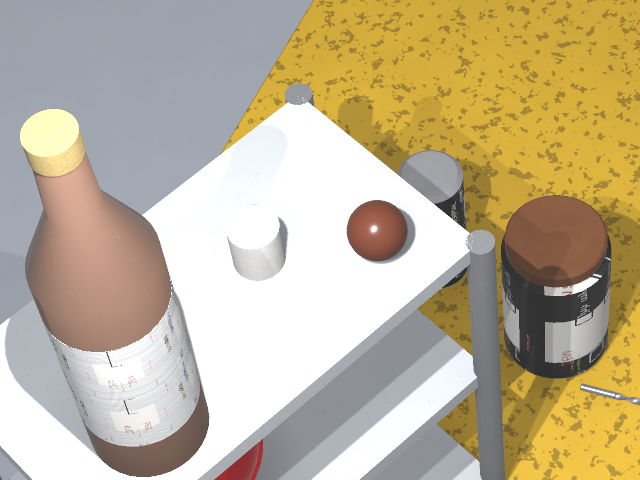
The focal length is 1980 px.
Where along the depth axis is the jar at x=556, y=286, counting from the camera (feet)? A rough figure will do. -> It's roughly 5 feet from the lens.
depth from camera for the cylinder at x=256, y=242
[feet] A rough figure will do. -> 4 feet.
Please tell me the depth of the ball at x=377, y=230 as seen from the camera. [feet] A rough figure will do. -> 4 feet.
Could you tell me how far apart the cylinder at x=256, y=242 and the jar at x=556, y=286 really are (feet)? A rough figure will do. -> Approximately 1 foot.
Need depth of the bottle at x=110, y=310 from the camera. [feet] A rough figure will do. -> It's roughly 4 feet from the lens.
